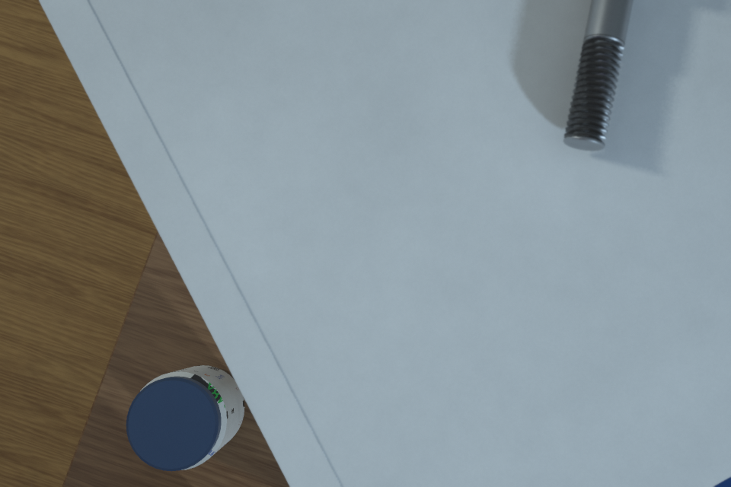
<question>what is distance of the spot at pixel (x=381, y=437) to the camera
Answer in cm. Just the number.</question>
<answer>23</answer>
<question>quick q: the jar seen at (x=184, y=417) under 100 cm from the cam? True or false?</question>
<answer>true</answer>
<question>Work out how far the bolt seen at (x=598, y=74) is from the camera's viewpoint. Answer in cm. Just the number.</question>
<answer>22</answer>
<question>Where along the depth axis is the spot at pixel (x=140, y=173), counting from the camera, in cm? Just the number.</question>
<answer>24</answer>
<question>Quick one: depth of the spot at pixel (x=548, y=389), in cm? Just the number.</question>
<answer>23</answer>
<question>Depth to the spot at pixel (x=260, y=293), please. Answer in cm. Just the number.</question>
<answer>23</answer>
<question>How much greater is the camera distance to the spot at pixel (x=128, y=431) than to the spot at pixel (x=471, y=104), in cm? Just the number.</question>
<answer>32</answer>
